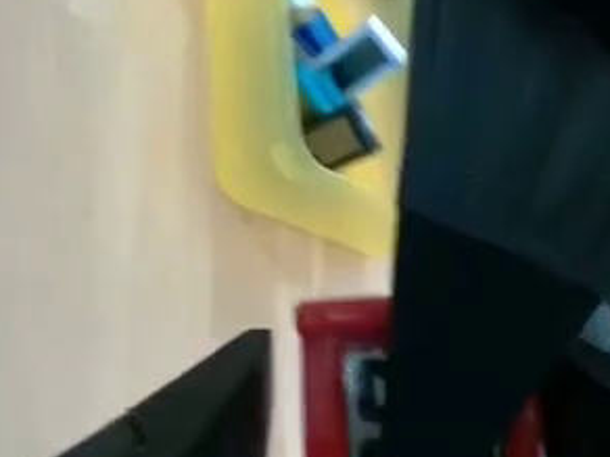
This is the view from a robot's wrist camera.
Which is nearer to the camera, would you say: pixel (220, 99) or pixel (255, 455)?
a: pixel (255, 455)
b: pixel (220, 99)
a
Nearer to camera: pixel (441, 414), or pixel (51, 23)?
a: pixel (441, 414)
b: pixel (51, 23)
a
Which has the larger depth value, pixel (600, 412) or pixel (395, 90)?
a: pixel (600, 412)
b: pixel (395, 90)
b
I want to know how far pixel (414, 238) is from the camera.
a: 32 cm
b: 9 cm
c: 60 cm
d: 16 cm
b
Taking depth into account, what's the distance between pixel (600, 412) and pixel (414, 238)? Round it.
3 cm.
